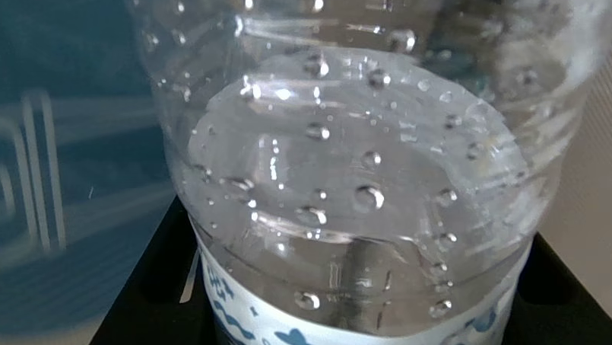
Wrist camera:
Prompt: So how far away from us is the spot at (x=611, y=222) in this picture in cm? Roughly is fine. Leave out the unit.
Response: 23

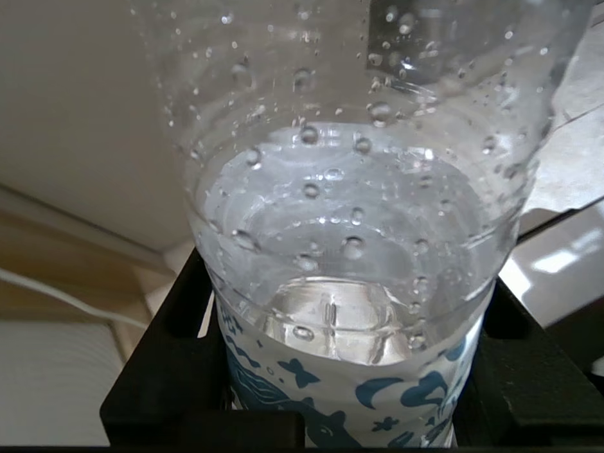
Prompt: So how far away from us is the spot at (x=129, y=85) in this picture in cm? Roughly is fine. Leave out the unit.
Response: 36

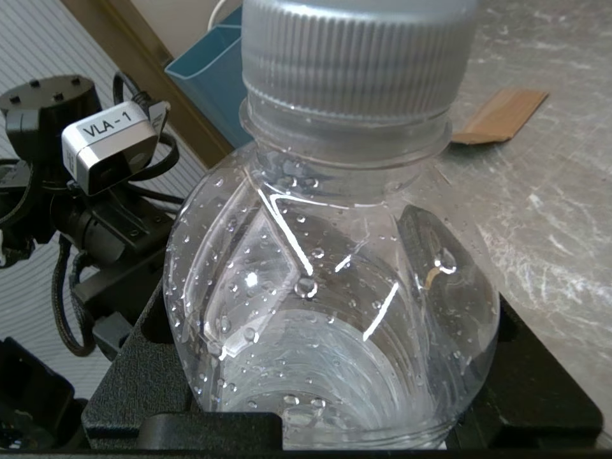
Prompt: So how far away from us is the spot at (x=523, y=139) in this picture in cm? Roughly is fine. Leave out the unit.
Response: 41

